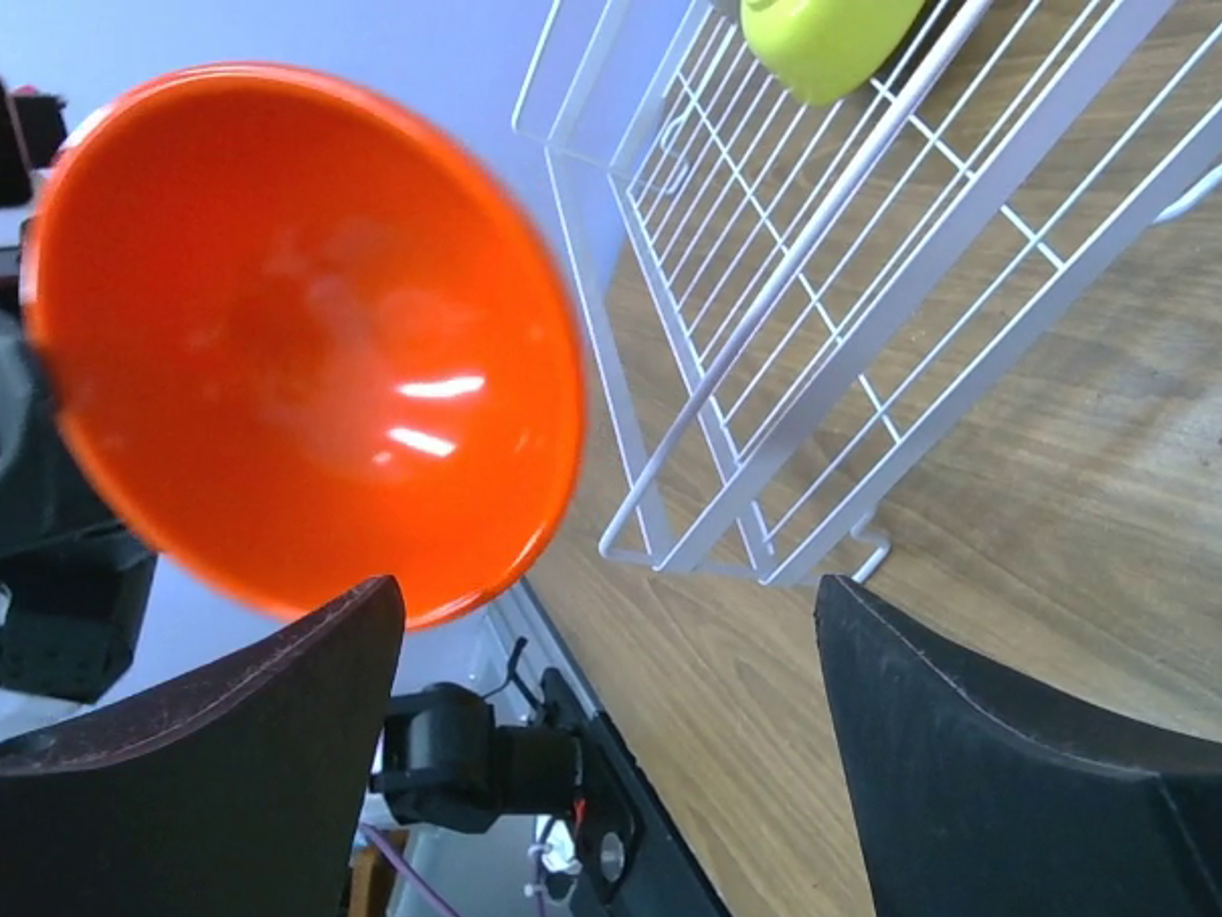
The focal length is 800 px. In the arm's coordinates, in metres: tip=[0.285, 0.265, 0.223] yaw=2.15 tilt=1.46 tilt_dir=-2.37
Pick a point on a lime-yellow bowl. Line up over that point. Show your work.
Lime-yellow bowl: at (824, 45)
Where the gripper would land: (1201, 703)
Gap right in the image ≈ -0.028 m
Gap up in the image ≈ 0.295 m
Image right, in the arm's axes = (cos(yaw), sin(yaw)) = (cos(2.15), sin(2.15)) = (-0.547, 0.837)
Image up, in the arm's axes = (-sin(yaw), cos(yaw)) = (-0.837, -0.547)
Move = gap right * image right + gap up * image up = -0.028 * (-0.547, 0.837) + 0.295 * (-0.837, -0.547) = (-0.232, -0.185) m
Target = tip + move = (0.285, 0.265) + (-0.232, -0.185) = (0.053, 0.080) m
Distance to move = sqrt((-0.232)^2 + (-0.185)^2) = 0.297 m
Lined up already (within 0.02 m)? 0.297 >= 0.02, so no
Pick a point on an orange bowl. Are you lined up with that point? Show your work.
Orange bowl: at (302, 328)
Where the gripper would land: (1201, 703)
Gap right in the image ≈ -0.039 m
Gap up in the image ≈ 0.067 m
Image right, in the arm's axes = (cos(yaw), sin(yaw)) = (cos(2.15), sin(2.15)) = (-0.547, 0.837)
Image up, in the arm's axes = (-sin(yaw), cos(yaw)) = (-0.837, -0.547)
Move = gap right * image right + gap up * image up = -0.039 * (-0.547, 0.837) + 0.067 * (-0.837, -0.547) = (-0.035, -0.069) m
Target = tip + move = (0.285, 0.265) + (-0.035, -0.069) = (0.250, 0.196) m
Distance to move = sqrt((-0.035)^2 + (-0.069)^2) = 0.077 m
Lined up (within 0.02 m)? 0.077 >= 0.02, so no
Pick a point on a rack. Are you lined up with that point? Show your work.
Rack: at (901, 203)
Where the gripper would land: (1201, 703)
Gap right in the image ≈ -0.059 m
Gap up in the image ≈ 0.262 m
Image right, in the arm's axes = (cos(yaw), sin(yaw)) = (cos(2.15), sin(2.15)) = (-0.547, 0.837)
Image up, in the arm's axes = (-sin(yaw), cos(yaw)) = (-0.837, -0.547)
Move = gap right * image right + gap up * image up = -0.059 * (-0.547, 0.837) + 0.262 * (-0.837, -0.547) = (-0.187, -0.193) m
Target = tip + move = (0.285, 0.265) + (-0.187, -0.193) = (0.098, 0.072) m
Distance to move = sqrt((-0.187)^2 + (-0.193)^2) = 0.269 m
Lined up (within 0.02 m)? 0.269 >= 0.02, so no
